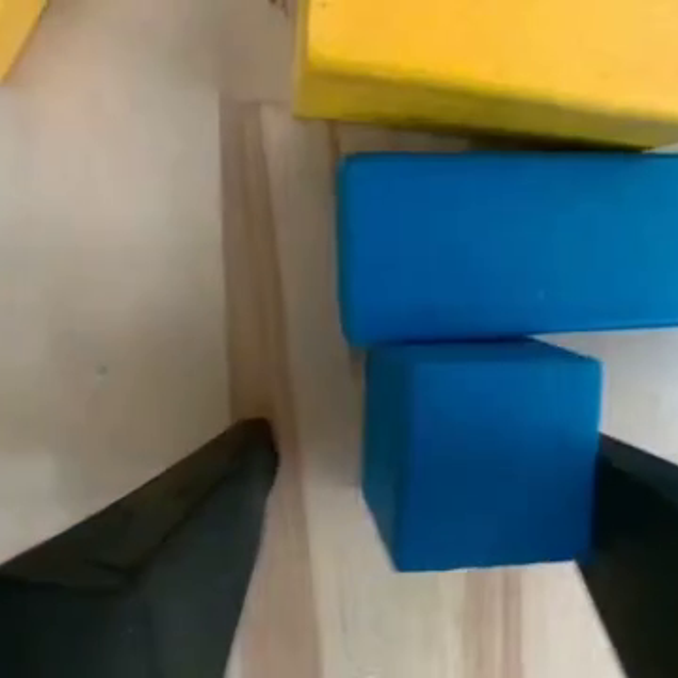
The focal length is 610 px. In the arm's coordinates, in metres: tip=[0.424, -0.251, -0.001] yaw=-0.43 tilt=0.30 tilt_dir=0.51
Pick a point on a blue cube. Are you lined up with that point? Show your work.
Blue cube: at (573, 473)
Where the gripper would land: (418, 445)
Gap right in the image ≈ 0.014 m
Gap up in the image ≈ 0.003 m
Image right, in the arm's axes = (cos(yaw), sin(yaw)) = (cos(-0.43), sin(-0.43)) = (0.909, -0.417)
Image up, in the arm's axes = (-sin(yaw), cos(yaw)) = (0.417, 0.909)
Move = gap right * image right + gap up * image up = 0.014 * (0.909, -0.417) + 0.003 * (0.417, 0.909) = (0.014, -0.003) m
New position = tip + move = (0.424, -0.251) + (0.014, -0.003) = (0.438, -0.254) m
Distance to move = sqrt(0.014^2 + (-0.003)^2) = 0.014 m
Lined up (within 0.02 m)? 0.014 < 0.02, so yes
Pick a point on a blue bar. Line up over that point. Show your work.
Blue bar: at (592, 247)
Where the gripper would land: (418, 445)
Gap right in the image ≈ 0.023 m
Gap up in the image ≈ 0.035 m
Image right, in the arm's axes = (cos(yaw), sin(yaw)) = (cos(-0.43), sin(-0.43)) = (0.909, -0.417)
Image up, in the arm's axes = (-sin(yaw), cos(yaw)) = (0.417, 0.909)
Move = gap right * image right + gap up * image up = 0.023 * (0.909, -0.417) + 0.035 * (0.417, 0.909) = (0.036, 0.022) m
New position = tip + move = (0.424, -0.251) + (0.036, 0.022) = (0.460, -0.229) m
Distance to move = sqrt(0.036^2 + 0.022^2) = 0.042 m
Lined up before the move (within 0.02 m)? 0.042 >= 0.02, so no
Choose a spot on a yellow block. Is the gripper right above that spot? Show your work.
Yellow block: at (526, 66)
Where the gripper would land: (418, 445)
Gap right in the image ≈ 0.004 m
Gap up in the image ≈ 0.056 m
Image right, in the arm's axes = (cos(yaw), sin(yaw)) = (cos(-0.43), sin(-0.43)) = (0.909, -0.417)
Image up, in the arm's axes = (-sin(yaw), cos(yaw)) = (0.417, 0.909)
Move = gap right * image right + gap up * image up = 0.004 * (0.909, -0.417) + 0.056 * (0.417, 0.909) = (0.027, 0.049) m
New position = tip + move = (0.424, -0.251) + (0.027, 0.049) = (0.451, -0.202) m
Distance to move = sqrt(0.027^2 + 0.049^2) = 0.056 m
Lined up (within 0.02 m)? 0.056 >= 0.02, so no
